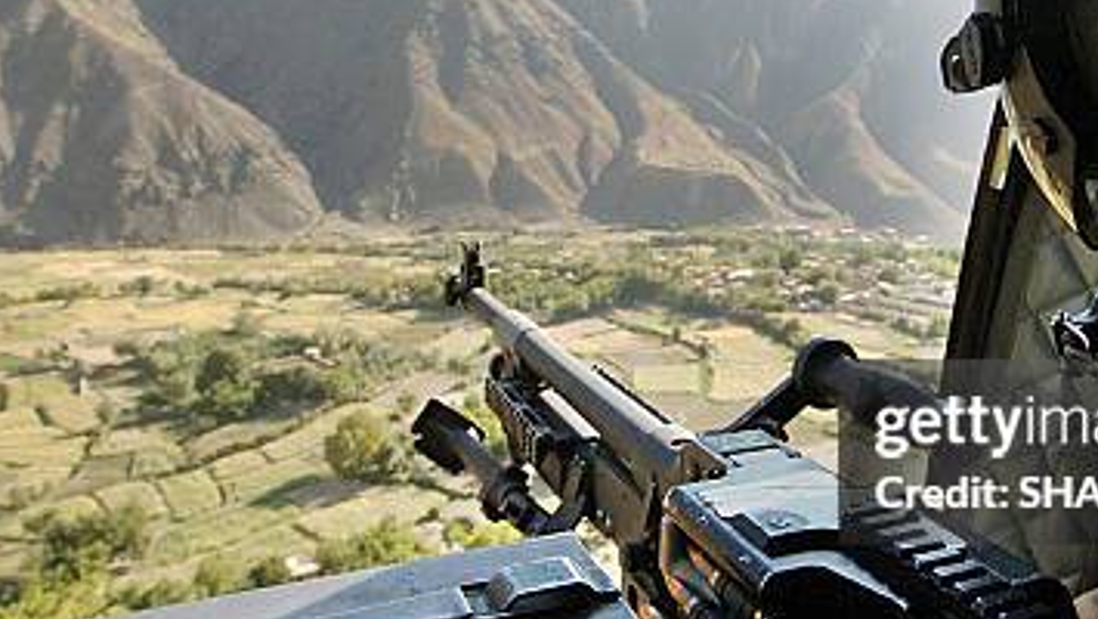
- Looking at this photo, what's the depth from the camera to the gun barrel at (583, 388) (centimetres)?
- 114.0 cm.
